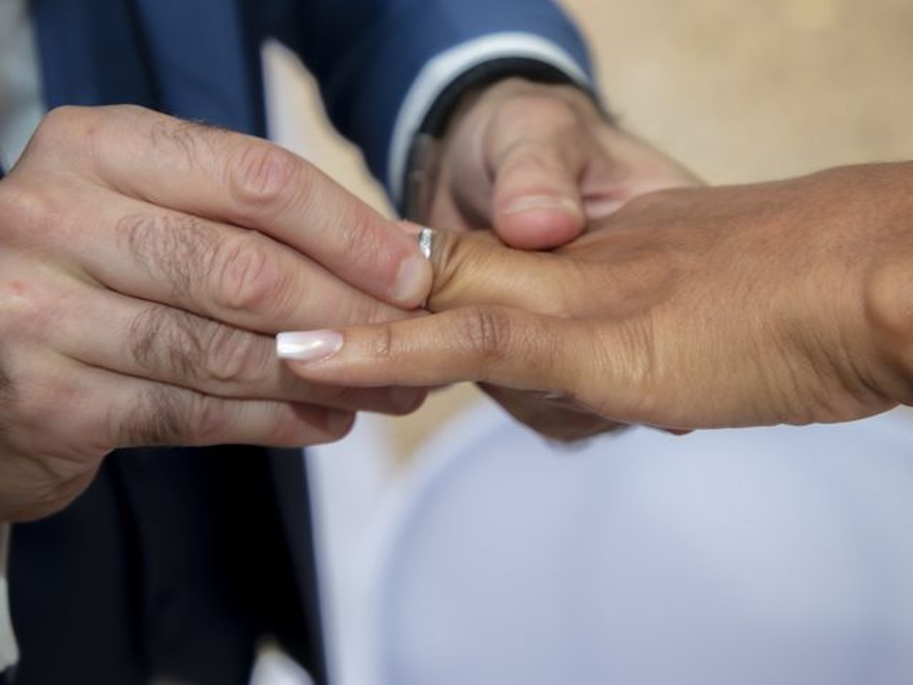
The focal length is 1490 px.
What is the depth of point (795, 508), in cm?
55.3
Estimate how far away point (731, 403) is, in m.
0.417
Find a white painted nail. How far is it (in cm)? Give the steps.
Position in the image: (307, 346)
Endpoints: (276, 347), (341, 343)
Span in pixels = √((341 − 276)² + (347 − 343)²) = 65 px
True span ≈ 1.8 cm
Depth = focal length × true span / span in pixels = 1490 × 1.8 / 65 = 41.3 cm
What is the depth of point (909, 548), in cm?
53.8
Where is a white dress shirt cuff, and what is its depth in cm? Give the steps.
Position in the image: (452, 72)
Endpoints: (390, 147), (541, 37)
Span in pixels = √((541 − 390)² + (147 − 37)²) = 187 px
True span ≈ 6.5 cm
Depth = focal length × true span / span in pixels = 1490 × 6.5 / 187 = 51.8 cm
